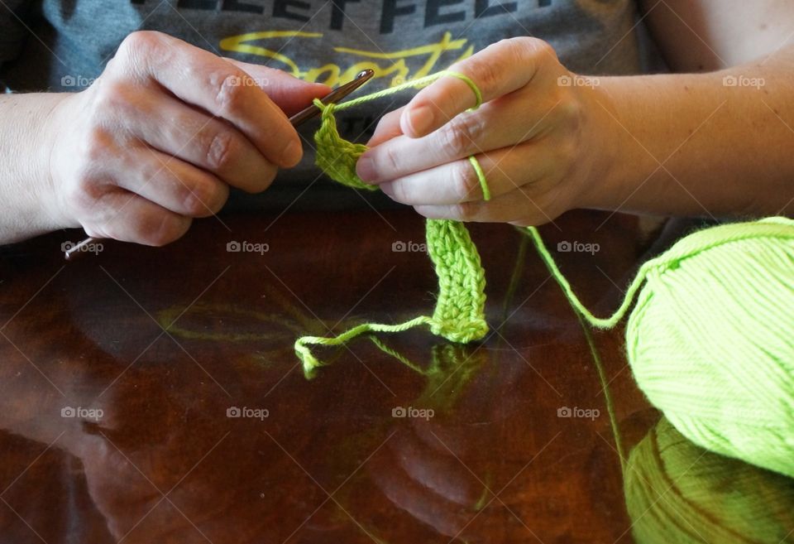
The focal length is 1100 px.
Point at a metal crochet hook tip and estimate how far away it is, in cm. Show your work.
Pixel: (292, 120)
Edges: (66, 257), (374, 70)
Size in pixels = √((374 - 66)² + (257 - 70)²) = 360 px
Real size ≈ 14.5 cm
Depth = focal length × real size / size in pixels = 1100 × 14.5 / 360 = 44.3 cm
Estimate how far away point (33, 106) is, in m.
0.470
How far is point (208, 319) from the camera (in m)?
0.452
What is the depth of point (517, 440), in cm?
38.6
